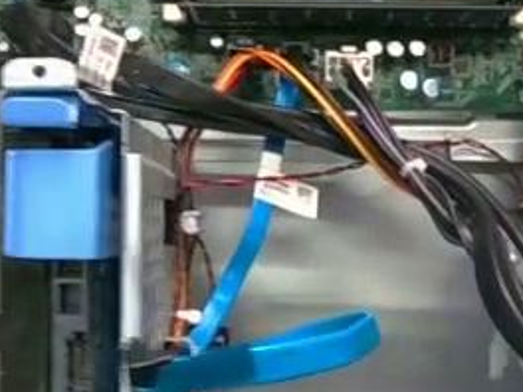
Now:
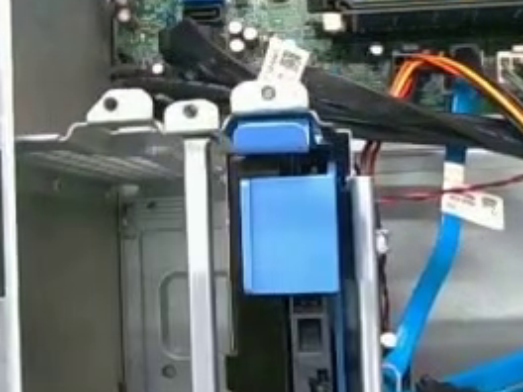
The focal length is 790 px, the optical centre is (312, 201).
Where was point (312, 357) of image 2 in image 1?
[70, 320]
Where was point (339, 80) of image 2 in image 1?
[156, 67]
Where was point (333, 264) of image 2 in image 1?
[90, 233]
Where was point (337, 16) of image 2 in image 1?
[176, 7]
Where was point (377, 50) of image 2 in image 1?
[217, 42]
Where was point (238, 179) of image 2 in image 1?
[6, 149]
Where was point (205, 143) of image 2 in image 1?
out of view
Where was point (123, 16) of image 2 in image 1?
out of view
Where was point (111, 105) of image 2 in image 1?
out of view
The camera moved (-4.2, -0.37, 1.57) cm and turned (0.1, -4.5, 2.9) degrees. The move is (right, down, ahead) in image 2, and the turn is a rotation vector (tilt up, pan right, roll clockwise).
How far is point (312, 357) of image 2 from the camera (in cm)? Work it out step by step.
In image 1: (70, 320)
Lens distortion: small
Without the rotation = (70, 320) rotated by (-0.1, 4.5, -2.9) degrees = (143, 329)
Parallax in x = 143 - 312 = -169 px
Pixels from centre = 143 - 312 = -169 px
Depth = (focal length × move right - pixels from centre × move ahead) / parallax = (790 × (-4.2) - (-169) × 1.57) / (-169) = (-3318 - (-265.33)) / (-169) = -3052.67 / (-169) = 18.1 cm
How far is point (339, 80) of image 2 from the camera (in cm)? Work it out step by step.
In image 1: (156, 67)
Lens distortion: small
Without the rotation = (156, 67) rotated by (-0.1, 4.5, -2.9) degrees = (213, 76)
Parallax in x = 213 - 339 = -126 px
Pixels from centre = 213 - 312 = -99 px
Depth = (focal length × move right - pixels from centre × move ahead) / parallax = (790 × (-4.2) - (-99) × 1.57) / (-126) = (-3318 - (-155.43)) / (-126) = -3162.57 / (-126) = 25.1 cm
